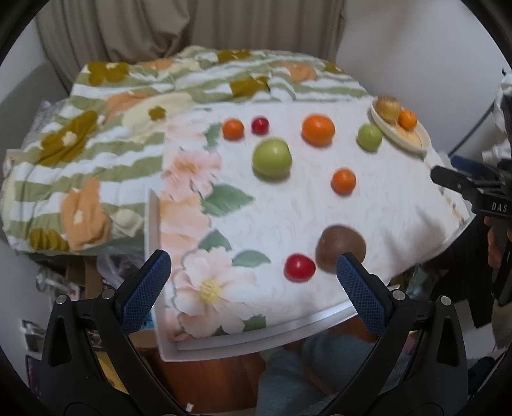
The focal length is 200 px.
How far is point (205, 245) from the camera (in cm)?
22.4
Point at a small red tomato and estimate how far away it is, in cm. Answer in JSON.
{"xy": [299, 268], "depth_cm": 19.4}
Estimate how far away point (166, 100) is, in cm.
62.5
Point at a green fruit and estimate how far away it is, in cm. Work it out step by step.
Position in the image: (271, 156)
Edges: (272, 138), (272, 178)
Size in pixels = 178 - 138 = 40 px
True size ~ 5.4 cm
Depth = focal length * true size / size in pixels = 200 * 5.4 / 40 = 27.0 cm
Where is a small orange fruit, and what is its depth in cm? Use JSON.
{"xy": [319, 129], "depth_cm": 30.0}
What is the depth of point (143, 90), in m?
0.673
